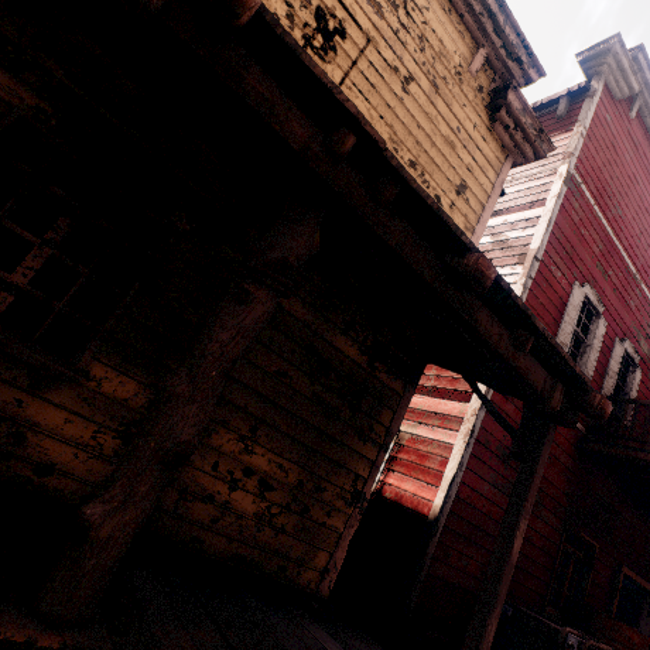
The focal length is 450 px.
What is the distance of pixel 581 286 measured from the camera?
833cm

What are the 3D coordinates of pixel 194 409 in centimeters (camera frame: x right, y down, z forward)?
(-65, 42, 232)

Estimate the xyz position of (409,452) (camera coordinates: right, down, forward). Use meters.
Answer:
(1.35, 2.03, 7.11)

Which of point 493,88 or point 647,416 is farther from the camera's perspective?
point 647,416

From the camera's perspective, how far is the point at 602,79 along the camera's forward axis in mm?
8866

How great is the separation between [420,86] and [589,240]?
502 cm

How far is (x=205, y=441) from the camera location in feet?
13.9

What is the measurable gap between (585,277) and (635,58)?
521cm

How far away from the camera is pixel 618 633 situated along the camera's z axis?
694cm

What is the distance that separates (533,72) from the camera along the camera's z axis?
266 inches

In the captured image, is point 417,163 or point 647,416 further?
point 647,416

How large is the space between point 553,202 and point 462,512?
5505 millimetres

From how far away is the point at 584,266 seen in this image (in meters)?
8.42

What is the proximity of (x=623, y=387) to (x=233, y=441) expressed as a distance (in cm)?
884

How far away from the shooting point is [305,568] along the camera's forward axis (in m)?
4.83

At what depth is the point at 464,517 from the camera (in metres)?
6.38

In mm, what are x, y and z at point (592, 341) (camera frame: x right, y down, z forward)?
(5206, 320, 8429)

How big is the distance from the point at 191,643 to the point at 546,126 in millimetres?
10549

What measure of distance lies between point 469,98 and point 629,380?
7110 mm

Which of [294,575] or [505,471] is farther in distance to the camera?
[505,471]

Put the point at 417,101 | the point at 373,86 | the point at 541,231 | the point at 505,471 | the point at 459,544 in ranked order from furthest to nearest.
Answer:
the point at 541,231 → the point at 505,471 → the point at 459,544 → the point at 417,101 → the point at 373,86

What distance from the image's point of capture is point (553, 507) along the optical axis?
7703 mm

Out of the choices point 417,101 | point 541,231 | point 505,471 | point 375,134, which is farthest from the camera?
point 541,231
